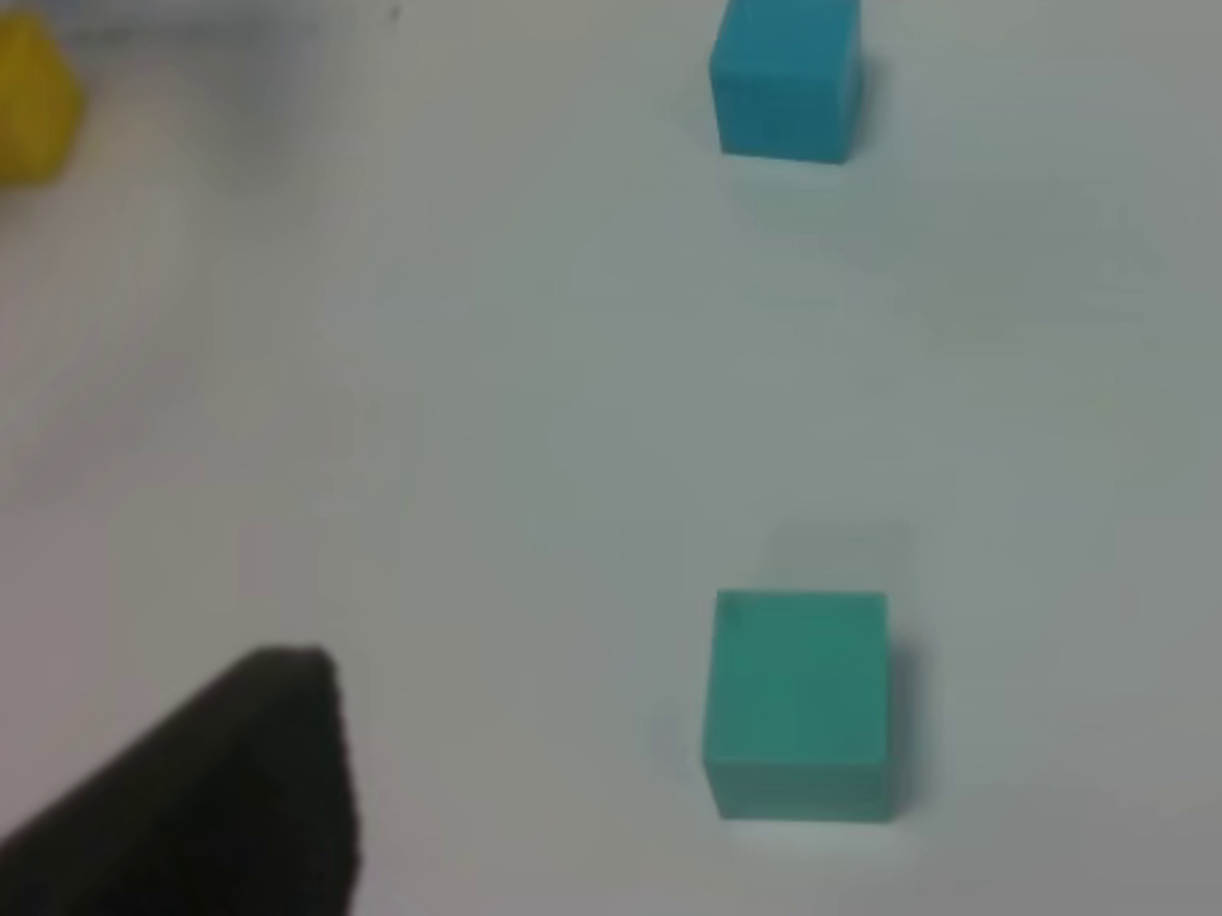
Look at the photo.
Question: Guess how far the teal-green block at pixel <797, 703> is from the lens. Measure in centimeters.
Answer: approximately 31.3cm

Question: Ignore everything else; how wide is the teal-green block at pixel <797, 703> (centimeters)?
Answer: approximately 3.8cm

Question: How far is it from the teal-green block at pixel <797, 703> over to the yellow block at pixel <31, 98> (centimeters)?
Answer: approximately 29.4cm

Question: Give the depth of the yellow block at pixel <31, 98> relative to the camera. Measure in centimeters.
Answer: approximately 44.3cm

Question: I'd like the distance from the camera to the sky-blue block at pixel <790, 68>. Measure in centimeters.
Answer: approximately 42.6cm

